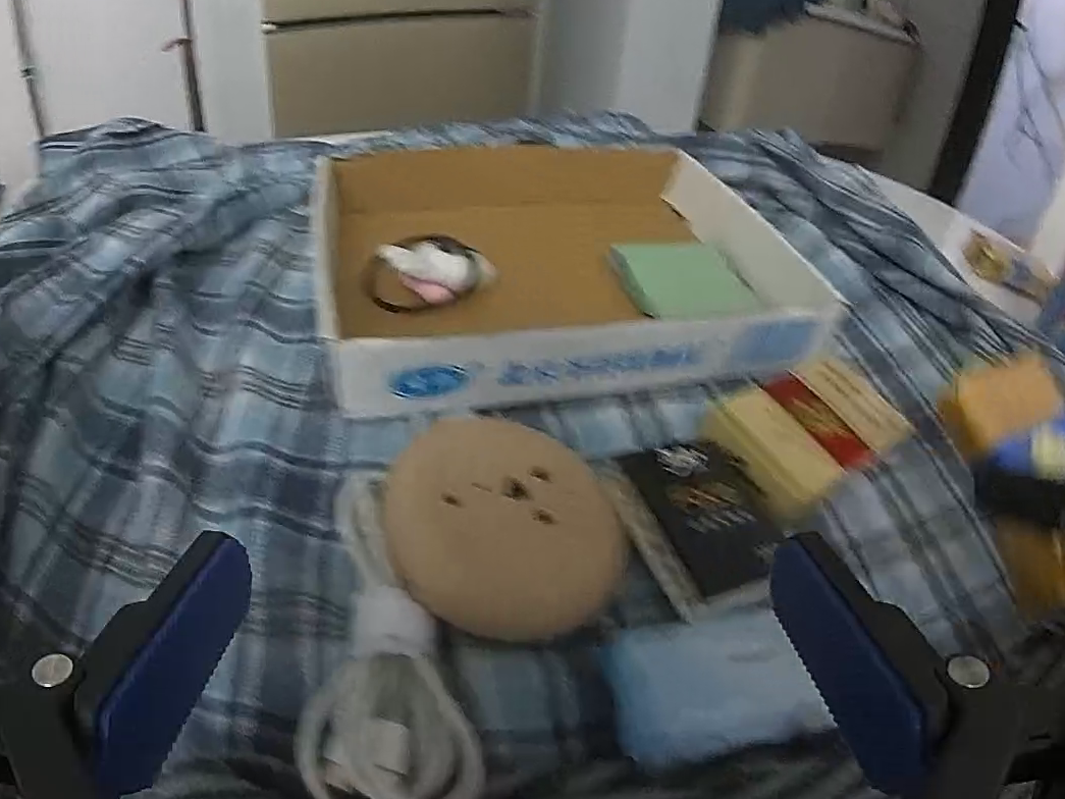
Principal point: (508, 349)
Where in 3D space is the tan round disc, relative to the camera? Use the camera axes x forward, y right, z up and give the answer in millimetres.
185, -3, -53
Output the position of the light blue tissue pack relative to the camera: x, y, z in millimetres, axes x forward, y right, z up.
141, 50, -88
